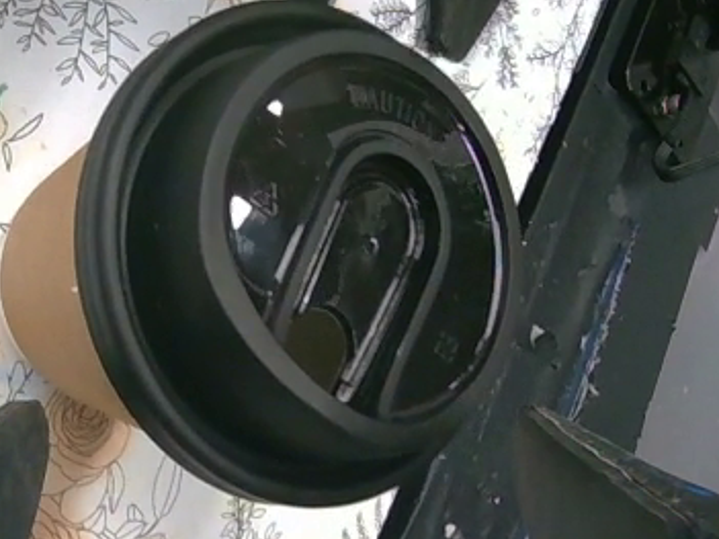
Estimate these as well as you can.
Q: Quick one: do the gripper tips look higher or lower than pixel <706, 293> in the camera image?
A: The gripper tips are lower in the camera image.
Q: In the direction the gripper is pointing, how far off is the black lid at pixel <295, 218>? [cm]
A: 1.1 cm or so.
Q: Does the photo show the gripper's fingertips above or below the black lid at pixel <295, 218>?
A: In the photo, the gripper's fingertips are below the black lid at pixel <295, 218>.
